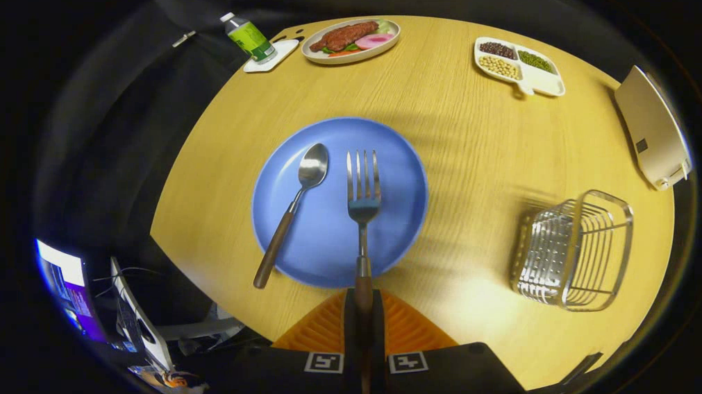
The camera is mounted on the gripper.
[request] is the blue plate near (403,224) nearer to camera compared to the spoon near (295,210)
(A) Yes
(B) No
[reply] (A)
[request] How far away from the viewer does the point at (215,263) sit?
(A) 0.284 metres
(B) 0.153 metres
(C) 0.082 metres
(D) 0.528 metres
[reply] (A)
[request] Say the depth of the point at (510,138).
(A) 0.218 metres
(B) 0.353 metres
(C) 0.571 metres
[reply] (A)
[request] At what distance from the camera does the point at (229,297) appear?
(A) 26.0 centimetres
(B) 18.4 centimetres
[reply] (A)
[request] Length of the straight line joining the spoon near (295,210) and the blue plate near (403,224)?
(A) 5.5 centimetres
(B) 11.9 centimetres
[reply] (B)
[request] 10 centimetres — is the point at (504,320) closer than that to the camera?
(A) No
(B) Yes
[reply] (A)
